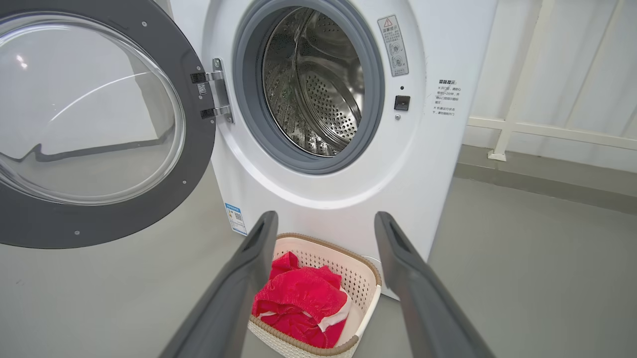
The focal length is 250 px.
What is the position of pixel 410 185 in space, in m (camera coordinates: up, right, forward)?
(0.028, 0.164, 0.431)

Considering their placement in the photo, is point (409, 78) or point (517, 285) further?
point (517, 285)

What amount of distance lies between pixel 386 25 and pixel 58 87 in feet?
1.649

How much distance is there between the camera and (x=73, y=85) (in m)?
0.363

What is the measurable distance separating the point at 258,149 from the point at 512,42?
3.749ft

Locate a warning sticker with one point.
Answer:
(392, 44)

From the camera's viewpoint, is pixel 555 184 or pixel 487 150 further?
pixel 487 150

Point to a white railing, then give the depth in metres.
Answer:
(548,129), 1.016 metres

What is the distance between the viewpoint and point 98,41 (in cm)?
36.6

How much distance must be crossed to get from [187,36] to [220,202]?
0.664 metres

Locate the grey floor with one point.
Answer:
(523, 258)

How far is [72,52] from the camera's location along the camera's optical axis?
349 millimetres

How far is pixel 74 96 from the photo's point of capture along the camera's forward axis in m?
0.369

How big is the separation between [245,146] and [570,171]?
134.1cm

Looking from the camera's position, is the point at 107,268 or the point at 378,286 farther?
the point at 107,268

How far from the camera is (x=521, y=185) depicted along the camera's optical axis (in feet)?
3.388

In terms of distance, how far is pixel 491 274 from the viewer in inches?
26.91

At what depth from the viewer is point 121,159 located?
1.470 ft

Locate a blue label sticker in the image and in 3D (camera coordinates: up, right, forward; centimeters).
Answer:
(235,218), at (-5.8, -26.8, 79.2)

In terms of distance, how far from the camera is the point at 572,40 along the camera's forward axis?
2.828ft

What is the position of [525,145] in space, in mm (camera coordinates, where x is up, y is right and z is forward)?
(271, 1021, 1164)
